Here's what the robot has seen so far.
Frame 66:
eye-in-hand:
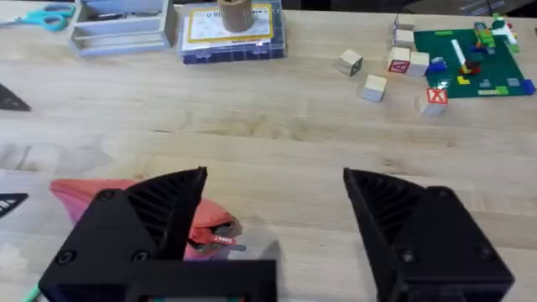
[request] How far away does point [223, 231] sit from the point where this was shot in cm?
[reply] 39.4 cm
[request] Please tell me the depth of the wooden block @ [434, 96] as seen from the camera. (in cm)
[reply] 48.3 cm
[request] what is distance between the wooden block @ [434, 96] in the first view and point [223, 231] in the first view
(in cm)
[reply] 38.1 cm
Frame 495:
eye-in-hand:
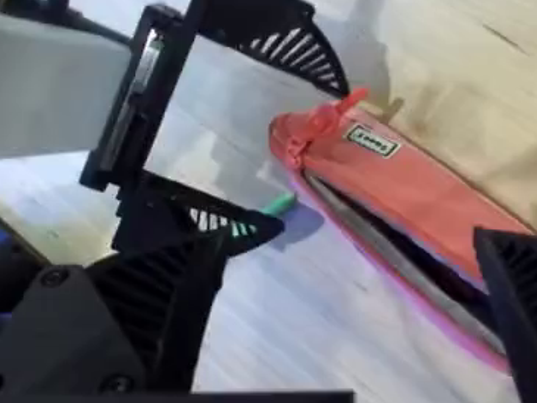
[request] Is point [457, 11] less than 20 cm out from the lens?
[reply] No
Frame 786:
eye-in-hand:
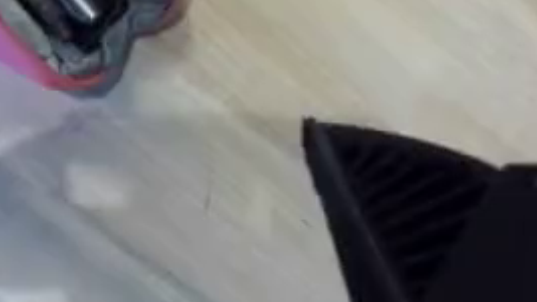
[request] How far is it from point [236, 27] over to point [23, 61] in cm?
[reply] 13.1 cm
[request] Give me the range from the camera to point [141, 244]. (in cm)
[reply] 37.5 cm
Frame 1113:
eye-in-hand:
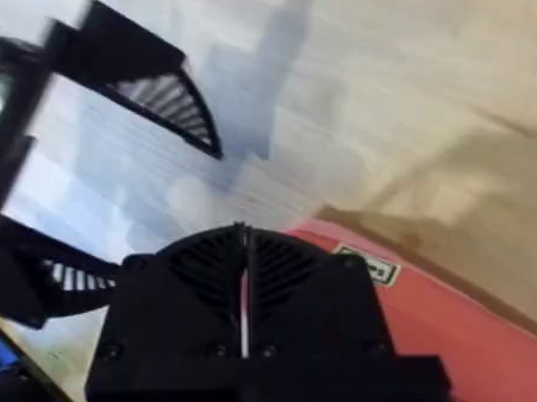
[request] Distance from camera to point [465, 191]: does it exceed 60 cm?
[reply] No
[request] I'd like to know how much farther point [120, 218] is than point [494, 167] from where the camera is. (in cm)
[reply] 11.5 cm
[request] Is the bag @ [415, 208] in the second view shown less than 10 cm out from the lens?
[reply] No
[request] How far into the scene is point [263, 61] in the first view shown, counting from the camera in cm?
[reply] 57.8 cm
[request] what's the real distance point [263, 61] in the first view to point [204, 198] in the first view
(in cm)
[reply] 29.0 cm
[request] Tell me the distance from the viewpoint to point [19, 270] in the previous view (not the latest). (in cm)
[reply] 36.0 cm
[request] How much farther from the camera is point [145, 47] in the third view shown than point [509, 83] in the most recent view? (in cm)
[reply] 11.3 cm
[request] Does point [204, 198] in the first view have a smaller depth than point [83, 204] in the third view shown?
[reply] No
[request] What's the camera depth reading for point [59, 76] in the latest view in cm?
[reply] 39.3 cm
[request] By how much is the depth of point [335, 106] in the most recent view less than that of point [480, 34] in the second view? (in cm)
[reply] 7.0 cm
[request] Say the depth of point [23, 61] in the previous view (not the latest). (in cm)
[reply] 27.6 cm
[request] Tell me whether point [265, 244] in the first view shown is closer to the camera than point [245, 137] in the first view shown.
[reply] Yes
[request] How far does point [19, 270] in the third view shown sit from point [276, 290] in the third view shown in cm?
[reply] 13.2 cm
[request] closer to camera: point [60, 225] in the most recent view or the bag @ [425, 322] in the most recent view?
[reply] The bag @ [425, 322] in the most recent view
